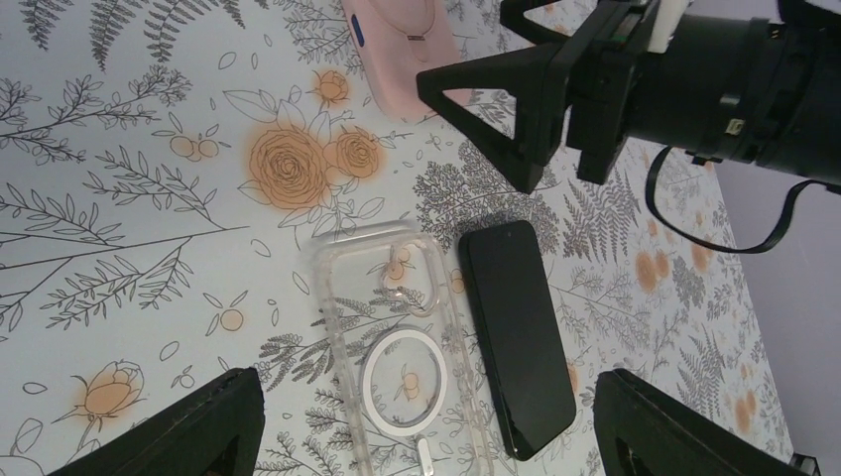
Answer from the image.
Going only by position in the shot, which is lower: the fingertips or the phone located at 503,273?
the fingertips

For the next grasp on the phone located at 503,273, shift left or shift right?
right

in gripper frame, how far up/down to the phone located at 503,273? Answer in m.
down: 0.068

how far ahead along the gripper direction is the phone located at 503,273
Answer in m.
0.173

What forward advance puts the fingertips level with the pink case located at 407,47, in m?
0.214

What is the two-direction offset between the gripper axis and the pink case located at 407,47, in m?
left: 0.014, up: 0.066

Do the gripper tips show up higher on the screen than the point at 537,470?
yes

